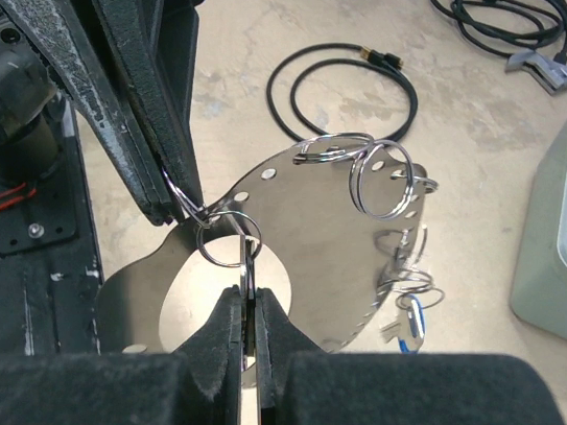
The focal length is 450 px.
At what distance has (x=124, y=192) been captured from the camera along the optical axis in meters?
0.438

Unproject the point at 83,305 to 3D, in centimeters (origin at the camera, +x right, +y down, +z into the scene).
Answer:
(-16.9, 7.8, 37.1)

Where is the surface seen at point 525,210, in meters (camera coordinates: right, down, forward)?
(0.236, -0.002, 0.457)

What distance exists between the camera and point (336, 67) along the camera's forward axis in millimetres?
555

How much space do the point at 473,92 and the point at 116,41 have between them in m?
0.529

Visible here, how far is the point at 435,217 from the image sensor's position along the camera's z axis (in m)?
0.446

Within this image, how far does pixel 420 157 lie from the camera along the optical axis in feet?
1.596

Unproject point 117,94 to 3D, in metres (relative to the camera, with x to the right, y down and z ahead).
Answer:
(-0.038, -0.027, 0.101)

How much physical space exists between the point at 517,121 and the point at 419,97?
0.364 feet

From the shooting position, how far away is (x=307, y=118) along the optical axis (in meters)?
0.506

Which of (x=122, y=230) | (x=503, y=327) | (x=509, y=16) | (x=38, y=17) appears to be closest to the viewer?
(x=38, y=17)

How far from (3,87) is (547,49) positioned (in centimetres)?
62.4

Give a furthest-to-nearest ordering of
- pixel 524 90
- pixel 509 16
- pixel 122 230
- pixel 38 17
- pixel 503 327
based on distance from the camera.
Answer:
pixel 509 16
pixel 524 90
pixel 122 230
pixel 503 327
pixel 38 17

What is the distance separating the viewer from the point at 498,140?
0.506 metres

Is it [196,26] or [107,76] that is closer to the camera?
[107,76]

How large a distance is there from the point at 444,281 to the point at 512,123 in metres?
0.227

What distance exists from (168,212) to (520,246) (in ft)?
1.337

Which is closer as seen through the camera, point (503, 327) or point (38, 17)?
point (38, 17)

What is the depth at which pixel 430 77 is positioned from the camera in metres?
0.556

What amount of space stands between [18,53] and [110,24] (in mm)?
304

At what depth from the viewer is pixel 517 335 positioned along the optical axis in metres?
0.387

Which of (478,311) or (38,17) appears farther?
(478,311)

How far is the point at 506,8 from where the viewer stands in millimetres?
645
